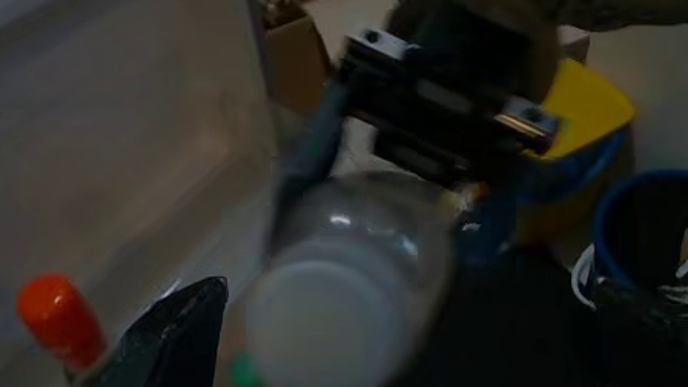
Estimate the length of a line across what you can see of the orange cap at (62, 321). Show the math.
Real size ≈ 2.8 cm
Edges: (37, 340), (87, 303)
Size in pixels = sqrt((87 - 37)^2 + (340 - 303)^2) = 62 px
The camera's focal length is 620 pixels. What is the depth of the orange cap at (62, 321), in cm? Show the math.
Distance = focal length * real size / size in pixels = 620 * 2.8 / 62 = 28.0 cm
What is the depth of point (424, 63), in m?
0.206
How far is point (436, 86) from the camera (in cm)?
20.8
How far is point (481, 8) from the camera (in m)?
0.222
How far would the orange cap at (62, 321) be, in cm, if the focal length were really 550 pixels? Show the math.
Distance = focal length * real size / size in pixels = 550 * 2.8 / 62 = 24.8 cm
